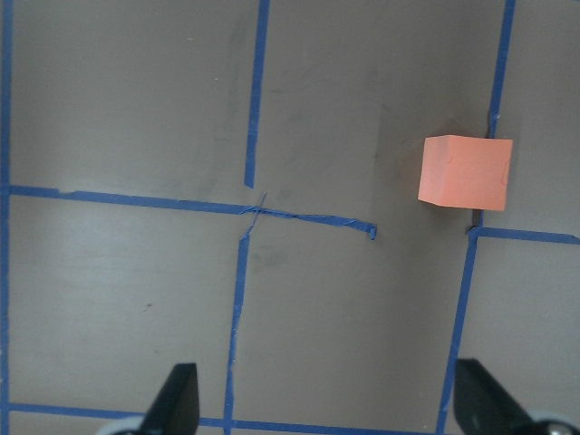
Prompt: Is the orange block @ (466, 169) left or right of the gripper, and by how much? Give it in centimeters.
Response: right: 14.0

Prompt: Using the camera on the wrist, should the hand be nudged up or down to point right at the orange block @ (466, 169)?
Response: up

